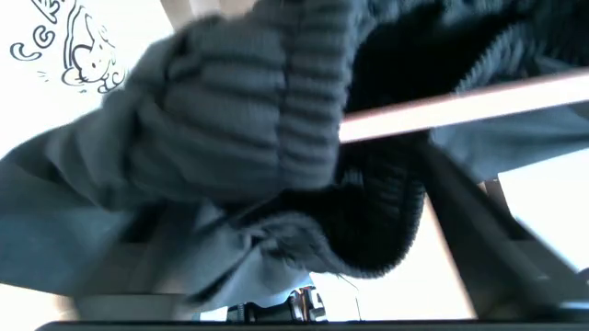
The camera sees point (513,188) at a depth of 130.9cm.
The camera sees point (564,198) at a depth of 112.0cm.
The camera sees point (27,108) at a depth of 43.0cm.
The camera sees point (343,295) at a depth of 101.0cm.
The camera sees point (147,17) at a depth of 66.0cm.
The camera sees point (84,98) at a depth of 55.7cm.
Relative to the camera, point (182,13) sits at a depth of 80.0cm.
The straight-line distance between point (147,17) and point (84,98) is 23.9cm.
